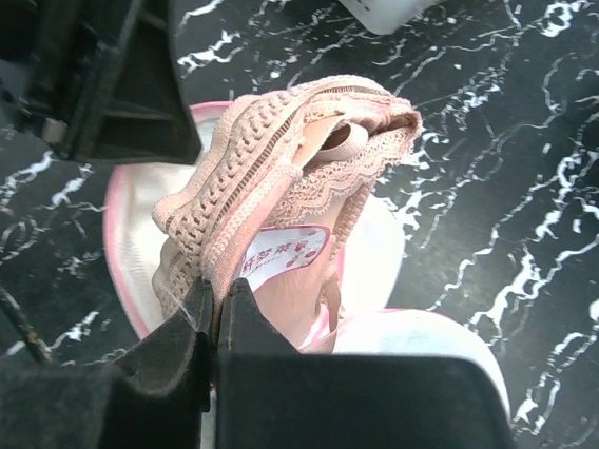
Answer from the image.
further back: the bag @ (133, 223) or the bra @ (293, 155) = bag
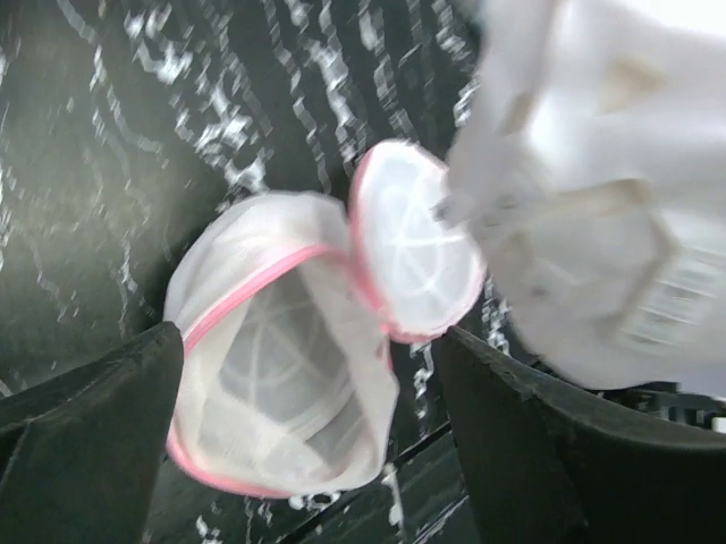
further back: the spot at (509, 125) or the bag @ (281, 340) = bag @ (281, 340)
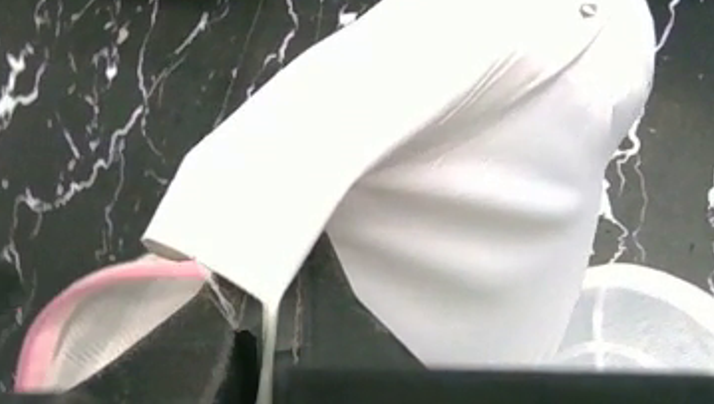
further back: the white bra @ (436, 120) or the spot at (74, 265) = spot at (74, 265)
